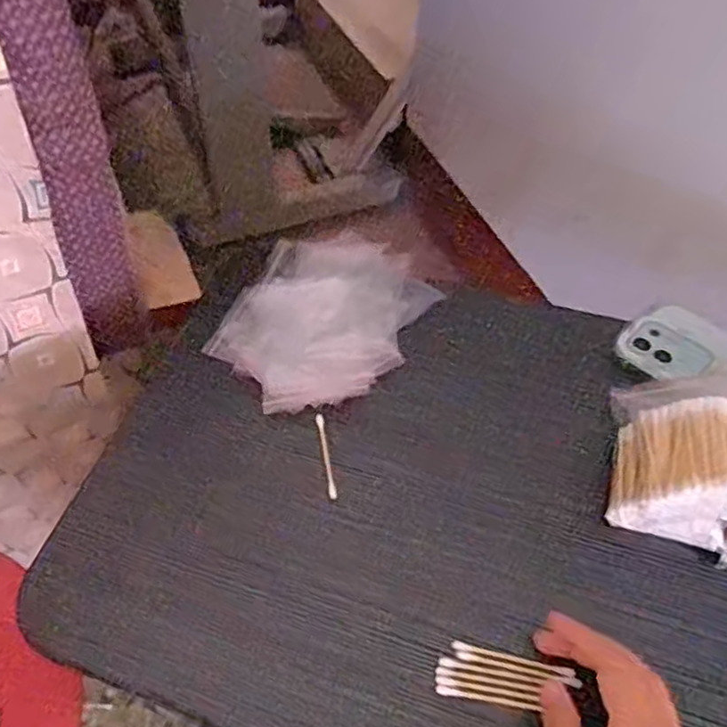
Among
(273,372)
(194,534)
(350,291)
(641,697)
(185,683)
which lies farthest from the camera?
(350,291)

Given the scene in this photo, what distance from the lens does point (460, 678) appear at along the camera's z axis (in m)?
0.375

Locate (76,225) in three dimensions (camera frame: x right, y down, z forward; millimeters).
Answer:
(-234, -110, 533)

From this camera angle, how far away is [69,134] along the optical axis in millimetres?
483

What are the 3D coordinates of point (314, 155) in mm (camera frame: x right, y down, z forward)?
(-108, -428, 1434)

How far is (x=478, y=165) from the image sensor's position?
112.9cm

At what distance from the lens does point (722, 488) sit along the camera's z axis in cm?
38.6

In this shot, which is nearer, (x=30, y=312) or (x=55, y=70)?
(x=55, y=70)

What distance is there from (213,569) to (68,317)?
27.8cm

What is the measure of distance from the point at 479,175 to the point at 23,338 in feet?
2.614

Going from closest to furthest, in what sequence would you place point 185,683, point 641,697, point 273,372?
point 641,697 < point 185,683 < point 273,372

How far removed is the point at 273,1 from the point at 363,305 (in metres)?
1.590

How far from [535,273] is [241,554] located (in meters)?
0.765

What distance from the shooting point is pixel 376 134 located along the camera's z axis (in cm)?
138.1

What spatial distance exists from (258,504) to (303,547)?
4.4cm

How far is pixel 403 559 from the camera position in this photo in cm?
45.1

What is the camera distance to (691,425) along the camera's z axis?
1.369ft

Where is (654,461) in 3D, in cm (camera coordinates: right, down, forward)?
(17.2, 6.1, 41.6)

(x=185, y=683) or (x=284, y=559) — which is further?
(x=284, y=559)

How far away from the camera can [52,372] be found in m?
0.601

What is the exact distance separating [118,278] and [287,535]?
29.0cm

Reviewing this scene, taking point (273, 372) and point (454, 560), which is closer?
point (454, 560)

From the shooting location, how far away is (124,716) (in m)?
0.780
